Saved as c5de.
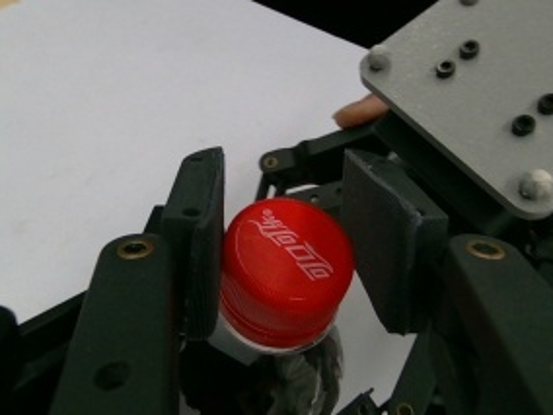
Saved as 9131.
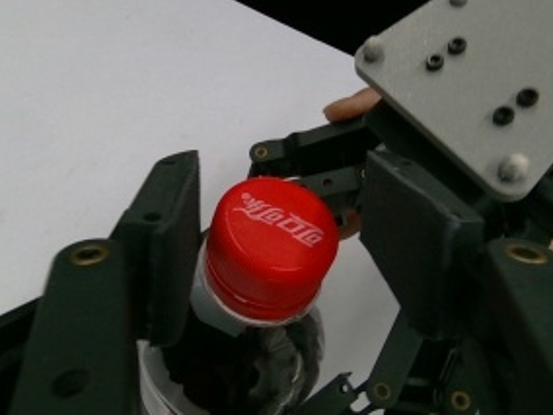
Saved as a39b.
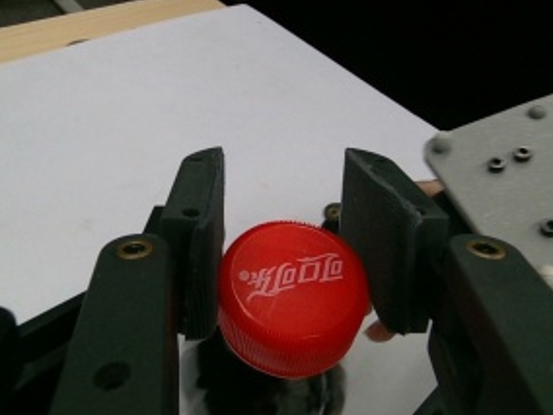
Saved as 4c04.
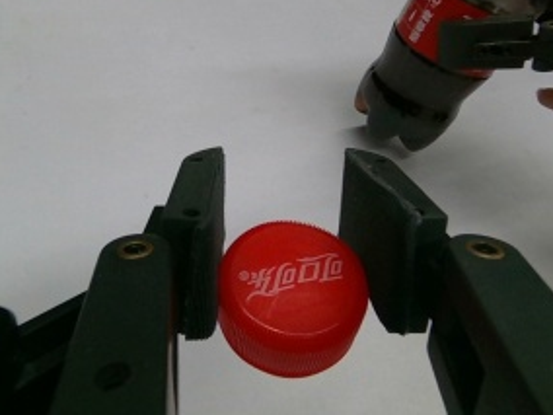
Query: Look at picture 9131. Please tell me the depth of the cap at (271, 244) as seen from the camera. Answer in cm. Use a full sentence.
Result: Measured from the camera, the cap at (271, 244) is 10.3 cm away.
